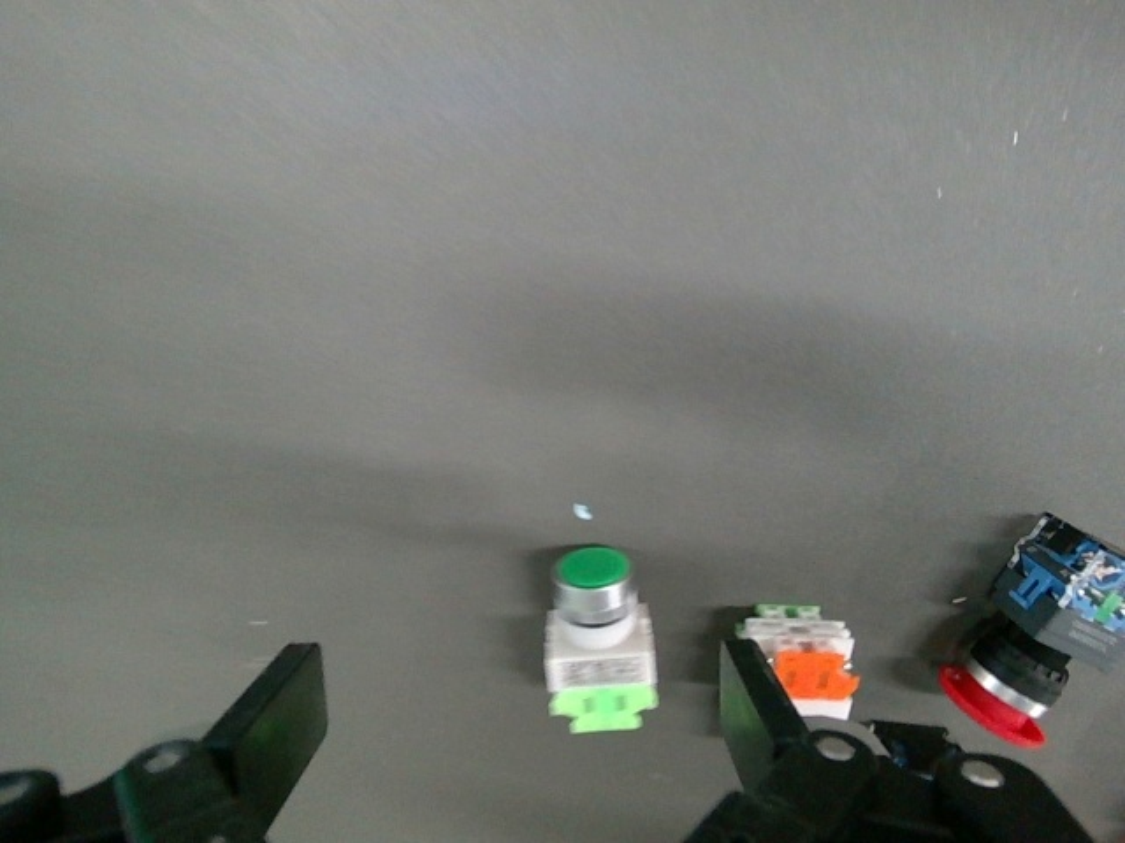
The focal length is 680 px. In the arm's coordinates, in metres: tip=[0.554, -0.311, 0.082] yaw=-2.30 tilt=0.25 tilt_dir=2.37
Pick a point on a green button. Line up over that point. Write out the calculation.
Green button: pixel (591, 566)
Where the gripper would land: (541, 517)
Error right in the image ≈ 0.018 m
Error up in the image ≈ -0.012 m
Image right, in the arm's axes = (cos(yaw), sin(yaw)) = (cos(-2.30), sin(-2.30)) = (-0.666, -0.746)
Image up, in the arm's axes = (-sin(yaw), cos(yaw)) = (0.746, -0.666)
Move = error right × image right + error up × image up = 0.018 × (-0.666, -0.746) + (-0.012) × (0.746, -0.666) = (-0.021, -0.005) m
Target = tip + move = (0.554, -0.311) + (-0.021, -0.005) = (0.533, -0.316) m
Length of the move = √((-0.021)² + (-0.005)²) = 0.022 m
Lined up to begin with (within 0.02 m)? 0.022 ≥ 0.02, so no
